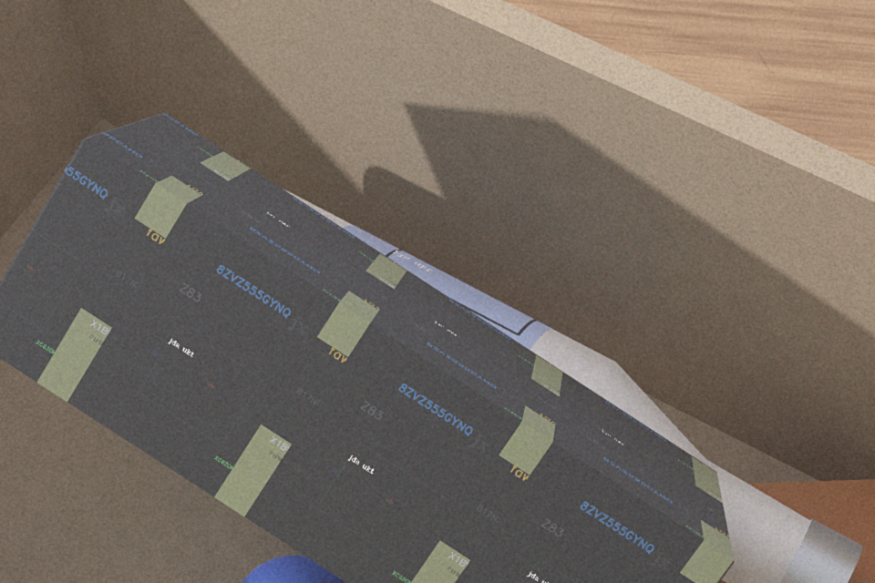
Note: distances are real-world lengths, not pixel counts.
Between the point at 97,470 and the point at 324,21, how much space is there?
187 millimetres

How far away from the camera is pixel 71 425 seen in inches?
22.74

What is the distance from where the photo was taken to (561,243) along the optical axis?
1.748 feet

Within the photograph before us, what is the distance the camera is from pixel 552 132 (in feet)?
1.59

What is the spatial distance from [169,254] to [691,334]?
206 millimetres

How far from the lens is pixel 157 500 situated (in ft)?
1.85

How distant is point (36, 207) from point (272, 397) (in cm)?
25.7

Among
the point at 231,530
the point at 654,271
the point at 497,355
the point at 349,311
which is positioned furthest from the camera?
the point at 231,530

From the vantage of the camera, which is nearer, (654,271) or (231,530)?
(654,271)

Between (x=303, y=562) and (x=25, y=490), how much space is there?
118 mm

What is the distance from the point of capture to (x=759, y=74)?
0.66 m

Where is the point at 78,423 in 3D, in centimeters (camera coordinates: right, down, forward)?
(-13.2, 4.8, 57.8)

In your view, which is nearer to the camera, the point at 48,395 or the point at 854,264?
the point at 854,264

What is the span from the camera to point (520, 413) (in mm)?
405

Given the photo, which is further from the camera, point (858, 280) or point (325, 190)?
point (325, 190)

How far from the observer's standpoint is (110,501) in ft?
1.85

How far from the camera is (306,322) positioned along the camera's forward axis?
40.0cm

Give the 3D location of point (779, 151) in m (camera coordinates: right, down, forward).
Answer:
(0.095, -0.039, 0.437)

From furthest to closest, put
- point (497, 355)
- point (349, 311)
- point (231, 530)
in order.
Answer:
point (231, 530) → point (497, 355) → point (349, 311)

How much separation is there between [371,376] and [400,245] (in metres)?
0.20

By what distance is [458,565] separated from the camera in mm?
408

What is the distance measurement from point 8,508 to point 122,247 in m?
0.20

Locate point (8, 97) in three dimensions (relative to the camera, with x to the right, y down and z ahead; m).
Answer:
(-0.158, -0.071, 0.578)
